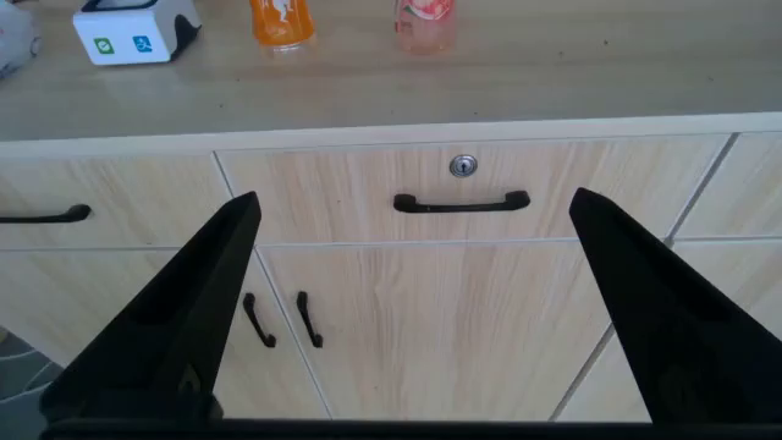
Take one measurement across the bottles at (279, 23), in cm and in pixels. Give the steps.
Actual size ≈ 6.0 cm
Endpoints: (253, 23), (313, 23)
Apparent size = 313 - 253 = 60 px
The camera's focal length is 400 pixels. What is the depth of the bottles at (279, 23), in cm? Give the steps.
Depth = focal length · actual size / apparent size = 400 · 6.0 / 60 = 40.0 cm
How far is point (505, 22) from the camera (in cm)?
43.9
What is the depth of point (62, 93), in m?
0.387
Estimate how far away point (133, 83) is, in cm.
39.2
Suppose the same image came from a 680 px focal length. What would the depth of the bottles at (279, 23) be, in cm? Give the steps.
Depth = focal length · actual size / apparent size = 680 · 6.0 / 60 = 68.0 cm
